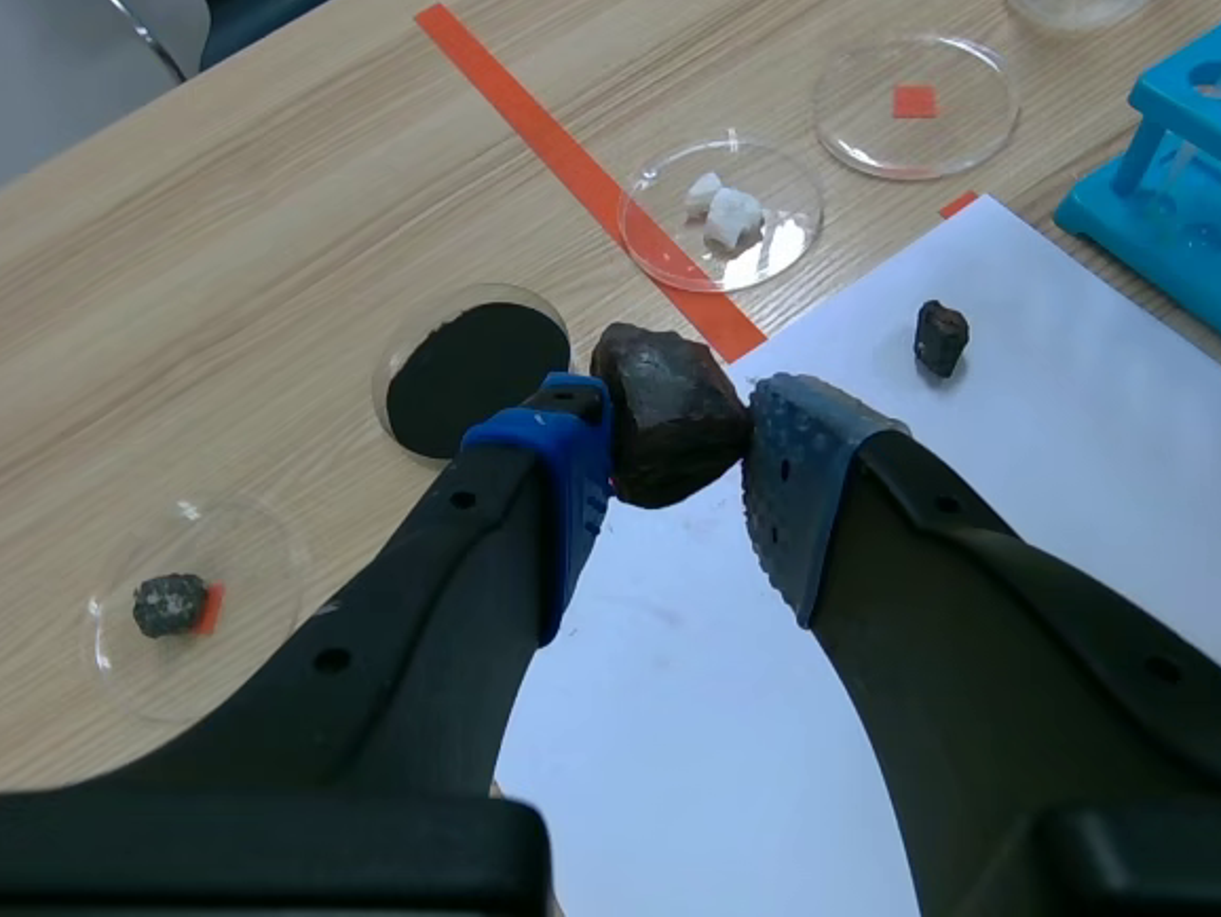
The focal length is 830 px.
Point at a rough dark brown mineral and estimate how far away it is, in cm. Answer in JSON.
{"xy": [683, 425], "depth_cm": 13.7}
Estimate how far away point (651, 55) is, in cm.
44.6
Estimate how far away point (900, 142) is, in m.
0.382
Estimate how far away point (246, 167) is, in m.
0.469
